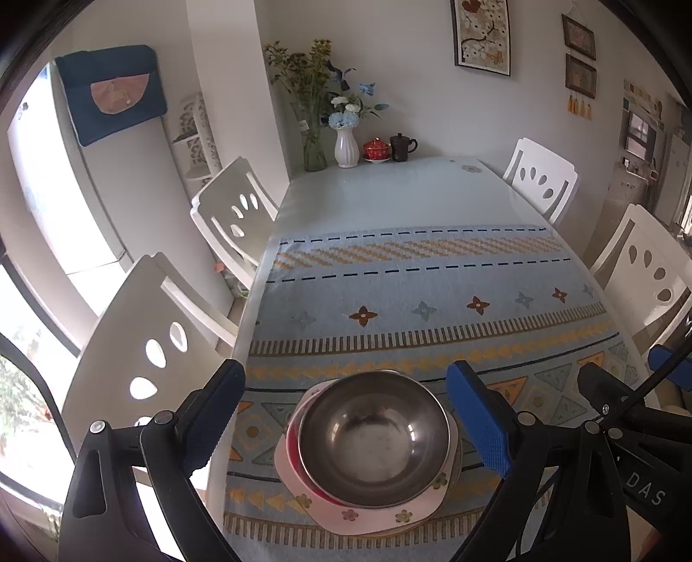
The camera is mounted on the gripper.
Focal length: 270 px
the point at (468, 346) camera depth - 361 mm
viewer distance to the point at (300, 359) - 381 mm
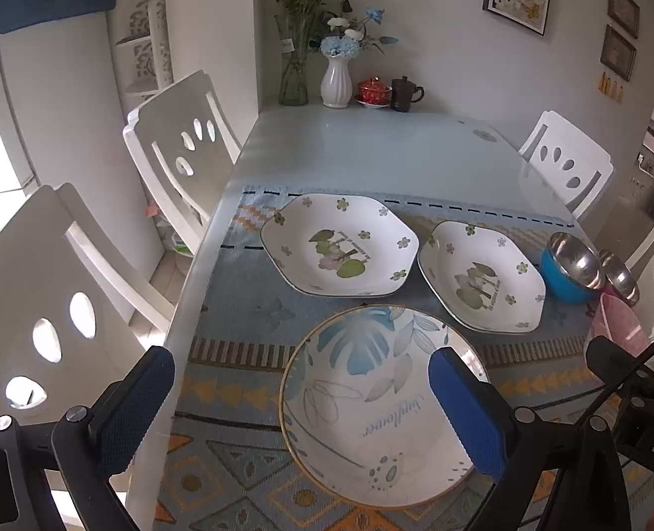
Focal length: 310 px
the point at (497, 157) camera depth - 704 mm
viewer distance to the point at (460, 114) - 915 mm
